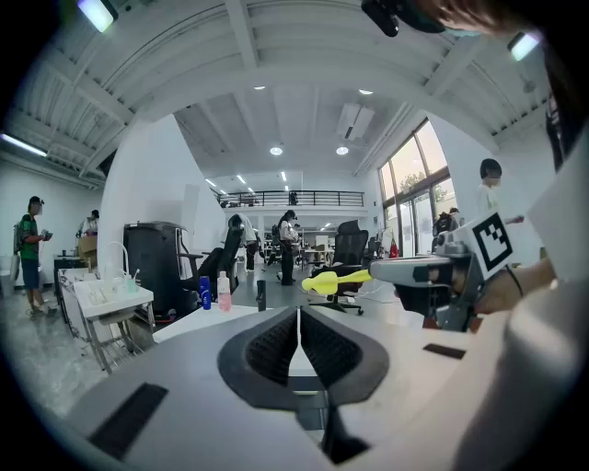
Check: the spot at (335, 189) nearer than 300 centimeters to camera?
Answer:
No.
Order the spot at (289, 119) and the brush seen at (336, 281) by distance to the camera: which is closest?
Answer:
brush seen at (336, 281)
I need to know which of the spot at (372, 166) and the spot at (384, 292) is farther from the camera.
Answer:
spot at (372, 166)
Please tell me the depth of the spot at (259, 197) as seen from the camera. Answer in cm. Just the number.
Answer:
676
Give the depth of the spot at (213, 156) relative to the camera. Answer in cm. Just the number.
Answer:
574
How far off is the spot at (208, 159) from whoever took this picture, in cm? Just the number.
Answer:
573
how far between the brush seen at (336, 281) and the spot at (213, 156)
Answer in cm. Just the number.
Answer:
800
